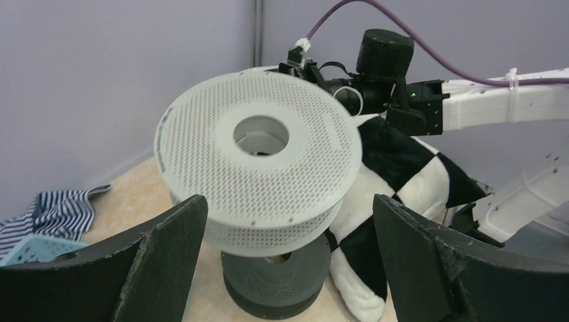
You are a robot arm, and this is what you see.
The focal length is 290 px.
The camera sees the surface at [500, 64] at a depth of 25.5 in.
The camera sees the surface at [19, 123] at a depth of 20.5 in.
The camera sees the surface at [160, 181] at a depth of 27.7 in.
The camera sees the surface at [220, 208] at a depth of 9.2 in.
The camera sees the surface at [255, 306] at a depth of 18.7 in.
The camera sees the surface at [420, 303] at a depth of 3.6 in.
